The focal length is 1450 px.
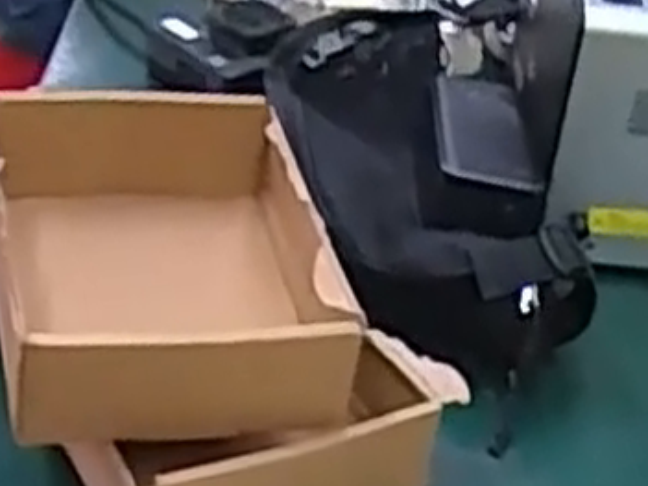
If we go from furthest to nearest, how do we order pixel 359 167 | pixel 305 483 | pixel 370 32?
pixel 370 32, pixel 359 167, pixel 305 483

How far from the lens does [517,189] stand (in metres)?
0.727

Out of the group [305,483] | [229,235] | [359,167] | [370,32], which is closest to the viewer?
[305,483]

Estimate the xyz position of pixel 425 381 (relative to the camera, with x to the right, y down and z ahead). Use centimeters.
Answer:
(4.2, 5.8, 59.9)

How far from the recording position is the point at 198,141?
678 millimetres

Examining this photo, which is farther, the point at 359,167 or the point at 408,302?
the point at 359,167

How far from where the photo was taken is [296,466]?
562 millimetres

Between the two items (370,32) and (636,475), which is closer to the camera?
(636,475)

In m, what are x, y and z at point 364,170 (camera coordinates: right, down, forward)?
(0.022, -0.038, 0.771)

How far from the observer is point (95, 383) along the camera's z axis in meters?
0.531

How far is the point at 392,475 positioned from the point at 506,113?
265 mm

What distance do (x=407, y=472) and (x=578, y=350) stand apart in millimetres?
165

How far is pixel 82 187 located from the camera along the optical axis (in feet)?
2.266

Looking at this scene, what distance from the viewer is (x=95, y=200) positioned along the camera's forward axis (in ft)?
2.189

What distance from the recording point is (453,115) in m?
0.786

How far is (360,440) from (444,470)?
0.236 ft

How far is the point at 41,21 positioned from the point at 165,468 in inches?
36.56

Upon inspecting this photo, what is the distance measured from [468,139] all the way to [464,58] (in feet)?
0.543

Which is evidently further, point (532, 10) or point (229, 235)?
point (532, 10)

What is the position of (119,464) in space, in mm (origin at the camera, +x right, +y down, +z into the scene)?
(-77, 84, 546)

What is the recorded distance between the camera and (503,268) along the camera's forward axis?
667 millimetres

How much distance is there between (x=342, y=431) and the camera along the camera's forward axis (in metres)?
0.573

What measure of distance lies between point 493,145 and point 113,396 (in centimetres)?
31.0
